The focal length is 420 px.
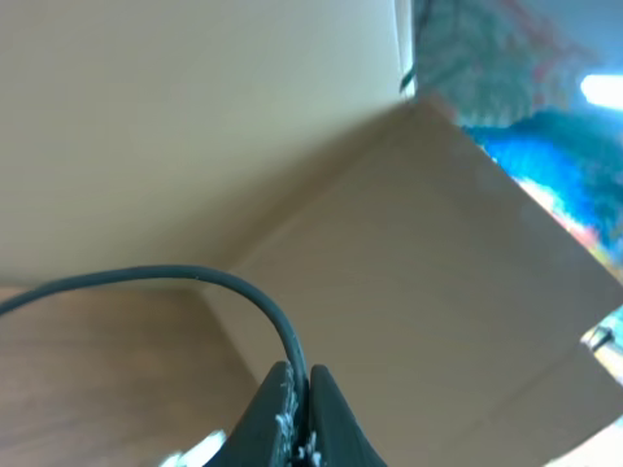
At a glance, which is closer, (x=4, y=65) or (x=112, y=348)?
(x=4, y=65)

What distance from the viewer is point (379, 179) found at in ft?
3.481

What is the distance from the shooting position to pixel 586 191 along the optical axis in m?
2.302

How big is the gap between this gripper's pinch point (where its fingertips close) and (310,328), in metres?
0.971

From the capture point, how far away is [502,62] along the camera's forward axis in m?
2.606

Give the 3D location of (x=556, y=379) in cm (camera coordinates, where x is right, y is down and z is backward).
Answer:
(51.2, 30.6, -88.2)

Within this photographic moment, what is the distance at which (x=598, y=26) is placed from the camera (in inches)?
95.22

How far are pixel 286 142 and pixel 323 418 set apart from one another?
78.2 cm

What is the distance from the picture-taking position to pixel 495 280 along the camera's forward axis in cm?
94.6

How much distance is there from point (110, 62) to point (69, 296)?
0.428 metres

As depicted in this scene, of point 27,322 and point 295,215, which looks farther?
point 295,215

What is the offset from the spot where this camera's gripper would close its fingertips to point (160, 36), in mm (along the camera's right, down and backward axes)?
(-170, -258, -380)

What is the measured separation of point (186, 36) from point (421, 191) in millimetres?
686

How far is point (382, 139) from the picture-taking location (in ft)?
3.523

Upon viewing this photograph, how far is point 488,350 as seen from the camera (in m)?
0.925

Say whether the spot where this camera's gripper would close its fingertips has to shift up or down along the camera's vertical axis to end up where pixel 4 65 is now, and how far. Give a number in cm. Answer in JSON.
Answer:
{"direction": "up", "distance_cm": 19.2}

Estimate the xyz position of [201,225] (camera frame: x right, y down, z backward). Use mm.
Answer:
(-222, -17, -847)

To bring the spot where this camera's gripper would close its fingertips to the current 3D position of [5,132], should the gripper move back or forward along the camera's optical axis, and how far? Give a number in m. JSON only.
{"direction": "forward", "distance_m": 0.346}

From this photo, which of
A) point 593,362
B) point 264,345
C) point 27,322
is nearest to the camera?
point 27,322

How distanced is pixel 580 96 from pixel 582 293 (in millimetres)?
2014

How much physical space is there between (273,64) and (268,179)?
0.286 metres

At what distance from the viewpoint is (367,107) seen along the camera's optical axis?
0.929m

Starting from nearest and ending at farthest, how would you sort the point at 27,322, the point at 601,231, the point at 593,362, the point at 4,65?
the point at 4,65
the point at 27,322
the point at 593,362
the point at 601,231

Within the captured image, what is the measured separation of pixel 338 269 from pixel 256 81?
21.42 inches

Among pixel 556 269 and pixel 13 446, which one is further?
pixel 556 269

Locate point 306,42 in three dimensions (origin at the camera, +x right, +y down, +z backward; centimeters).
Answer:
(-0.7, -29.5, -64.7)

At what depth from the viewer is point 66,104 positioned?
0.462 m
